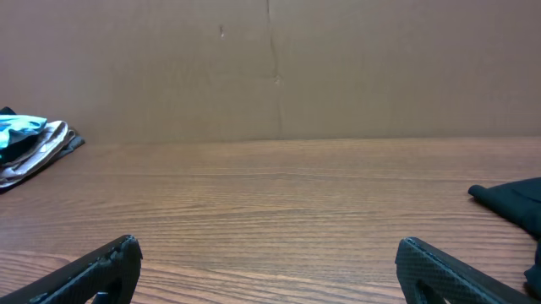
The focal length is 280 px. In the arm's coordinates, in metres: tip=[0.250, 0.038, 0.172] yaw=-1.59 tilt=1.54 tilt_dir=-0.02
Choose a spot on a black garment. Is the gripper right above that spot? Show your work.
Black garment: at (511, 198)
Spot straight below the gripper: below the picture
Error right in the picture ≈ 0.303 m
Error up in the picture ≈ 0.223 m
Picture right, in the arm's axes = (cos(yaw), sin(yaw)) = (cos(-1.59), sin(-1.59)) = (-0.019, -1.000)
Picture up, in the arm's axes = (-sin(yaw), cos(yaw)) = (1.000, -0.019)
Move = error right · picture right + error up · picture up = 0.303 · (-0.019, -1.000) + 0.223 · (1.000, -0.019) = (0.217, -0.307) m
Goal = tip + move = (0.250, 0.038) + (0.217, -0.307) = (0.467, -0.269) m
Distance to move = √(0.217² + (-0.307)²) = 0.376 m
Lined up (within 0.02 m)? 0.376 ≥ 0.02, so no
